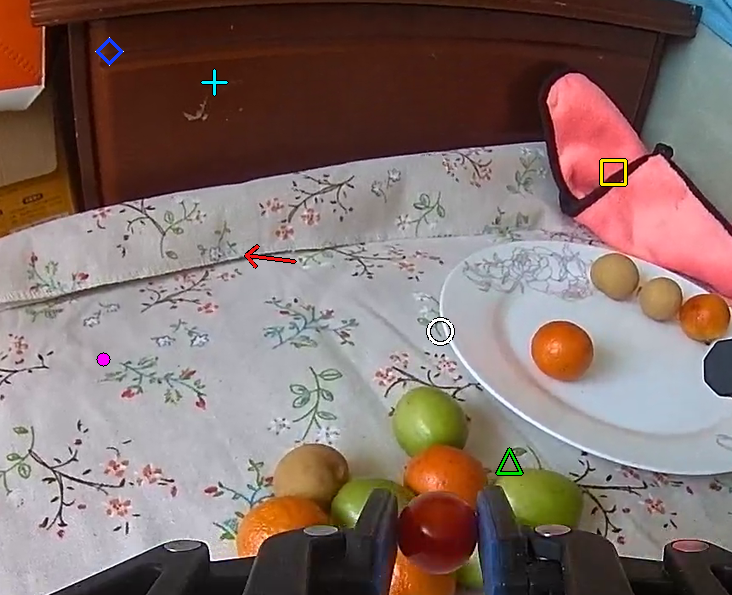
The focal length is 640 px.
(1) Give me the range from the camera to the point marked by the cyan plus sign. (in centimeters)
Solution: ~35.7cm
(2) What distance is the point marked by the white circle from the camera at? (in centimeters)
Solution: ~32.8cm
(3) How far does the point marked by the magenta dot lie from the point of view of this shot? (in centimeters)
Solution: ~29.5cm
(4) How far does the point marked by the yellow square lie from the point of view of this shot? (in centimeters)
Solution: ~44.6cm
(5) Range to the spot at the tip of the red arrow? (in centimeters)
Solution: ~37.5cm
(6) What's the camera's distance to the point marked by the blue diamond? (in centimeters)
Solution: ~32.2cm
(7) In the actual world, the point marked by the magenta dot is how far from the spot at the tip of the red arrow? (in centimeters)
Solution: ~11.3cm
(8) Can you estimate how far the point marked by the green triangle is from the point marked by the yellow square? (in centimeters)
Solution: ~28.1cm
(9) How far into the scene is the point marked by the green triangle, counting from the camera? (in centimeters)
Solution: ~25.6cm
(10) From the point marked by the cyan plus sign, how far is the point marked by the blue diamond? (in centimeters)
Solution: ~6.7cm
